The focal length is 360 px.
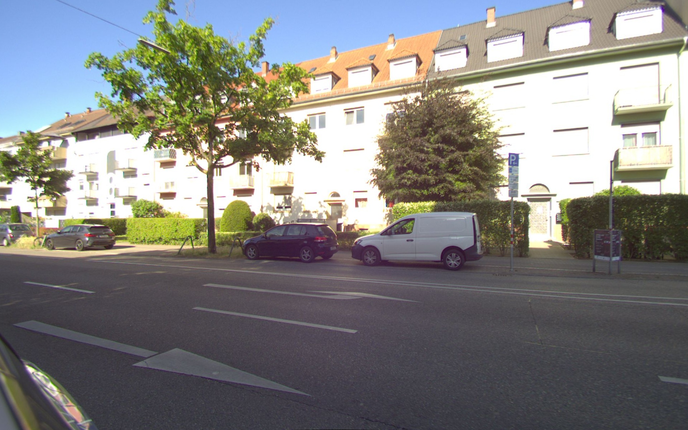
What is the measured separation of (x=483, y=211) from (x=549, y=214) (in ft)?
27.4

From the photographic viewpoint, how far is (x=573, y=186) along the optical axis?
20.1 metres

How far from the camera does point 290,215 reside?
28.3 metres

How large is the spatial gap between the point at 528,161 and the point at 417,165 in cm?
796

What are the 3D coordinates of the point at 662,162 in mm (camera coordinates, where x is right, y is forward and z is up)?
(16032, 17709, 2487)

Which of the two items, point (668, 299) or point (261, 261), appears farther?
point (261, 261)

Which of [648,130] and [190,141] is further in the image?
[648,130]

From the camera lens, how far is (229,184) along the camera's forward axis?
30204 mm

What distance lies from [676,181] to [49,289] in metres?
25.7

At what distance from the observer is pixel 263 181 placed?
2949 cm

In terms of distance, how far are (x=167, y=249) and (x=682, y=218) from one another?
24172 millimetres

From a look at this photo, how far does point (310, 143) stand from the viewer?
17.2 metres

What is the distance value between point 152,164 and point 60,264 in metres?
25.1

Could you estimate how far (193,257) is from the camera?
52.0 ft

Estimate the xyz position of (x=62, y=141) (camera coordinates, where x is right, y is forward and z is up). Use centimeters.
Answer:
(-3291, 4267, 838)

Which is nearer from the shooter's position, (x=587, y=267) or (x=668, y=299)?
(x=668, y=299)

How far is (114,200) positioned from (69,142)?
11.0m

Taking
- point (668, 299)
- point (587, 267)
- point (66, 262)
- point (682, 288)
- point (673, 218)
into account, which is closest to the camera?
point (668, 299)

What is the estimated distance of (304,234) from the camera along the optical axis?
15049mm

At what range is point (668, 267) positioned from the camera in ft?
37.7

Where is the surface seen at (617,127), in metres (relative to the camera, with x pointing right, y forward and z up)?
(14.93, 19.16, 4.52)

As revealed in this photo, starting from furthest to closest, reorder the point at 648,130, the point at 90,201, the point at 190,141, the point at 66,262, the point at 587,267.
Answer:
the point at 90,201
the point at 648,130
the point at 190,141
the point at 66,262
the point at 587,267

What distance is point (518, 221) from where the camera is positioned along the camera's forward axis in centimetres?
1455
